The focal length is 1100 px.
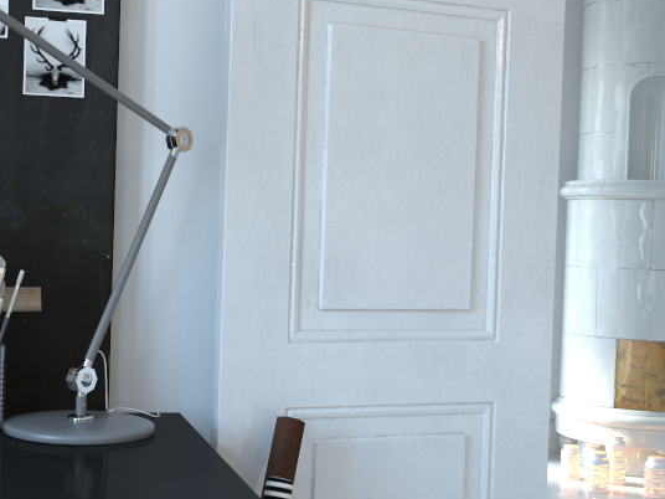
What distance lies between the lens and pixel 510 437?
6.82 feet

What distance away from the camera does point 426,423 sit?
2.01m

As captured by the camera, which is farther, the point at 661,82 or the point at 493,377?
the point at 661,82

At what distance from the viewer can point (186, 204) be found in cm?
197

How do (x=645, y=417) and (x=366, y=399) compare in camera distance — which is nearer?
(x=366, y=399)

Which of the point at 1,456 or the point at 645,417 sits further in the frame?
the point at 645,417

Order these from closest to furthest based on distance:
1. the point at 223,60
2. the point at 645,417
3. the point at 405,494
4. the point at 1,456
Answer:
the point at 1,456 < the point at 223,60 < the point at 405,494 < the point at 645,417

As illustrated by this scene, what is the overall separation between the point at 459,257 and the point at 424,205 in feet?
0.39

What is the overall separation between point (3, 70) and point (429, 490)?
1054 millimetres

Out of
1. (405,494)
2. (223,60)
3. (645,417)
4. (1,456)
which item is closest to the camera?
(1,456)

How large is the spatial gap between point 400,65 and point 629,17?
137 inches

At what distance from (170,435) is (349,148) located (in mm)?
594

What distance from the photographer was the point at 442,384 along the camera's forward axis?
2.01 metres

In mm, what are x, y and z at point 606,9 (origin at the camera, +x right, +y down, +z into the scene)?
(1253, -1106, 5212)

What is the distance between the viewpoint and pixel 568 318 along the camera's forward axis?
5321 mm

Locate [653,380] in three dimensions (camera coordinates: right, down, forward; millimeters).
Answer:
(1420, 583, 5057)

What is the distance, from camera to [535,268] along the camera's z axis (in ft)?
6.86

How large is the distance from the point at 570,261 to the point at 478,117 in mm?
3412

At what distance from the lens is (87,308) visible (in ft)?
6.13

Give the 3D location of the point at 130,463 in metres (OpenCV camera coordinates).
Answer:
(-0.27, 0.28, 1.44)

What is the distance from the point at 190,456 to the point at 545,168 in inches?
37.1

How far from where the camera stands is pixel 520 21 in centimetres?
206

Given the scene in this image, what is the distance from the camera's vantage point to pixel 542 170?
2.09 m
